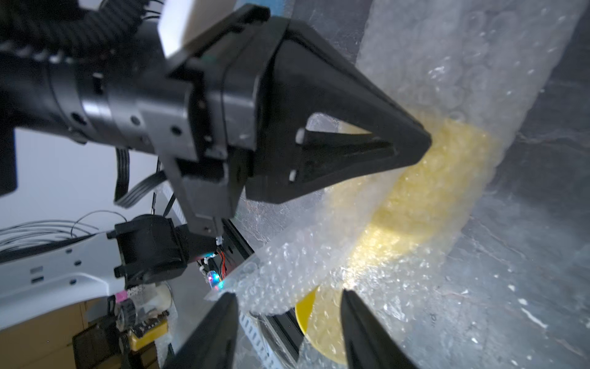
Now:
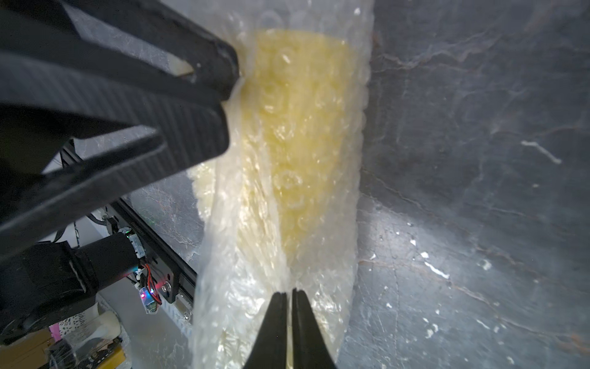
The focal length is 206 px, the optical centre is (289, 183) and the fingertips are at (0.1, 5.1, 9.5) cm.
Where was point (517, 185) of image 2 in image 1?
out of view
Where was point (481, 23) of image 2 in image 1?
out of view
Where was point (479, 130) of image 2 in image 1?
out of view
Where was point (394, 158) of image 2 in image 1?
[504, 211]
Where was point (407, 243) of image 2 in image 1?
[504, 287]
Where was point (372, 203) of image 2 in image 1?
[473, 245]
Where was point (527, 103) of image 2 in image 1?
out of view
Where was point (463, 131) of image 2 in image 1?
[581, 203]
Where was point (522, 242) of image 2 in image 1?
out of view
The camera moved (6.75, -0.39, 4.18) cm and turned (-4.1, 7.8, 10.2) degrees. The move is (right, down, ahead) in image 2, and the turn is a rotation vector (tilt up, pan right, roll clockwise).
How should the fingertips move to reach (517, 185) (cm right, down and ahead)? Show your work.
In image 1: out of view, so can't triangulate
Estimated depth ~ 9.8 cm
Right of the camera = (x - centre x) * depth / focal length = (517 - 289) * 9.8 / 206 = 10.8 cm
Down from the camera = (y - centre y) * depth / focal length = (185 - 183) * 9.8 / 206 = 0.1 cm
Offset = (right, down, depth) - fingertips = (10.8, 0.1, 9.8) - (0.1, 5.1, 9.5) = (10.7, -5.0, 0.3) cm
If I closed now, would that point be between the fingertips? no
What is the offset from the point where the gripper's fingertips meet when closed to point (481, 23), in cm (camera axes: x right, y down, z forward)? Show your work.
In image 1: out of view, so can't triangulate
Estimated depth ~ 9.2 cm
Right of the camera ~ 8.6 cm
Down from the camera ~ -6.7 cm
Offset = (right, down, depth) - fingertips = (8.6, -6.7, 9.2) - (0.1, 5.1, 9.5) = (8.5, -11.8, -0.3) cm
If I closed now, would that point be between the fingertips? no
